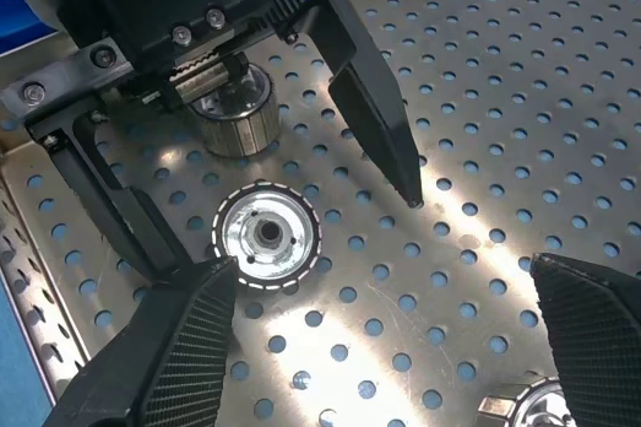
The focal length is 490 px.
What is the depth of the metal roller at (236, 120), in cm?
21.3
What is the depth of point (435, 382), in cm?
16.9
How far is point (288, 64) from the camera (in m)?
0.243
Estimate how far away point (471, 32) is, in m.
0.260
